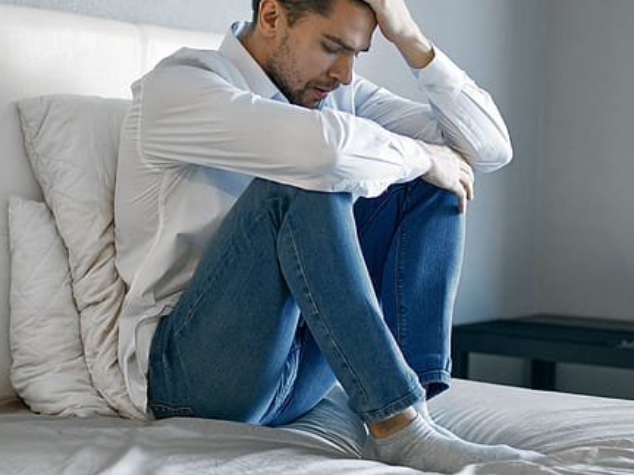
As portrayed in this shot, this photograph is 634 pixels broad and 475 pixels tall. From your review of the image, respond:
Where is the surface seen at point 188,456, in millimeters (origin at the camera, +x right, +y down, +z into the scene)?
(-157, 268, 1503)

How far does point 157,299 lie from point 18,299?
0.77 ft

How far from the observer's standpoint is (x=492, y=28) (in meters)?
3.50

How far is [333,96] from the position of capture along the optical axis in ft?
6.74

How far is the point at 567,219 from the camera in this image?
3727mm

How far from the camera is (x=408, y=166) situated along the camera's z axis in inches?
68.0

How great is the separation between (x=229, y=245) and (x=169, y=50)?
727 millimetres

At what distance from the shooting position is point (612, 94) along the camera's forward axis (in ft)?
11.9

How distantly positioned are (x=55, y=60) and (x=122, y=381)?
1.84 feet

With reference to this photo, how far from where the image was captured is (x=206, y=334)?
1.67 m

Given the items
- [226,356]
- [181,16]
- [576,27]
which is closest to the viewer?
[226,356]

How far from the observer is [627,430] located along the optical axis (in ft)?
5.74

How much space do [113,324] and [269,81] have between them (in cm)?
44

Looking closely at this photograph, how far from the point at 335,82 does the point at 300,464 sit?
2.18 ft

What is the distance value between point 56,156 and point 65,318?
26cm

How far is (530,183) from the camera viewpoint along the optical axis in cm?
372

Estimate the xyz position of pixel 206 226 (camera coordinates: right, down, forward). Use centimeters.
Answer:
(-16, -2, 179)

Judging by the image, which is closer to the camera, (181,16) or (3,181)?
(3,181)

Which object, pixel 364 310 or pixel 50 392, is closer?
pixel 364 310

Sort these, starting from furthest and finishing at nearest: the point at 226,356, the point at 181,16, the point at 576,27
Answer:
the point at 576,27 → the point at 181,16 → the point at 226,356

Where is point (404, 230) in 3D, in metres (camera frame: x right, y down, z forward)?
(0.13, -0.01, 1.82)

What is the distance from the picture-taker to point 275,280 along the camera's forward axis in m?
1.61

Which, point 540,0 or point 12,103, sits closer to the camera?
point 12,103
